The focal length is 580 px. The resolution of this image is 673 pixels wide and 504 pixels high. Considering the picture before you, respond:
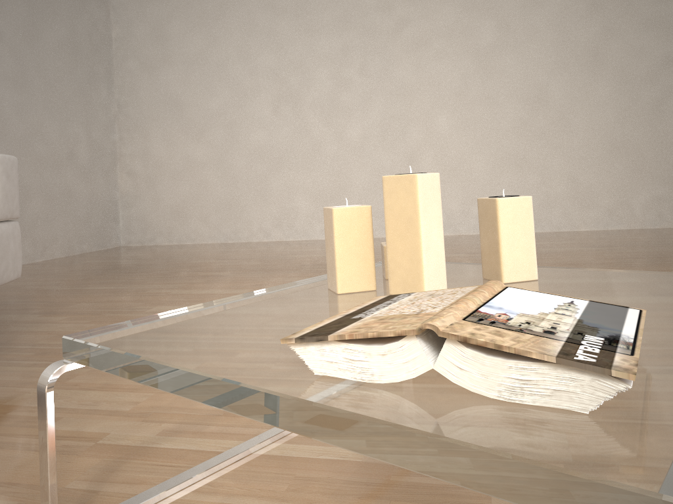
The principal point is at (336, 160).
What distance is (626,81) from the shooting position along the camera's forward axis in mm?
4099

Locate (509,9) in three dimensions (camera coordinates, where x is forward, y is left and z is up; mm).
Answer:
(4325, -1301, 1133)

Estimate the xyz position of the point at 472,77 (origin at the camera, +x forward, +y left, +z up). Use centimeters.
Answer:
(438, -104, 63)

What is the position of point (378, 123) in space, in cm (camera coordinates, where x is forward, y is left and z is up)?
(456, -34, 29)

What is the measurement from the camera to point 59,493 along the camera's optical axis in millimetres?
831

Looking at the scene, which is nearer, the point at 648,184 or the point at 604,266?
the point at 604,266

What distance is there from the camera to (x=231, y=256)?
12.4ft

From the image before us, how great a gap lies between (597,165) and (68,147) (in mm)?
4034

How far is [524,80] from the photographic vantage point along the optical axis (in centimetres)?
428

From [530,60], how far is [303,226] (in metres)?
2.18

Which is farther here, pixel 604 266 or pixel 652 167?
pixel 652 167

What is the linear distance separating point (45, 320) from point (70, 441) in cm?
121

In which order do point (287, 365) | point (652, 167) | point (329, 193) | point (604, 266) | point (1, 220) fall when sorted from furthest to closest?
point (329, 193) > point (652, 167) > point (604, 266) > point (1, 220) > point (287, 365)

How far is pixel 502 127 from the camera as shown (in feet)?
14.1

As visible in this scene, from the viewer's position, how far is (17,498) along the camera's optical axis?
826mm

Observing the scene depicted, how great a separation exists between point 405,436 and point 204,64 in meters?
4.83

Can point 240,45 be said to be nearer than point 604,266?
No

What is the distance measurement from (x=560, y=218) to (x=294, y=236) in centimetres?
205

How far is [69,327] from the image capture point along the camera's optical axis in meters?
1.93

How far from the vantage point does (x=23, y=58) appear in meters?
4.19

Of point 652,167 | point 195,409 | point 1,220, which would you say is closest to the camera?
point 195,409

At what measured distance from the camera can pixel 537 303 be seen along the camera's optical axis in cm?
56

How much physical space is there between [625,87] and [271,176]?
2762mm
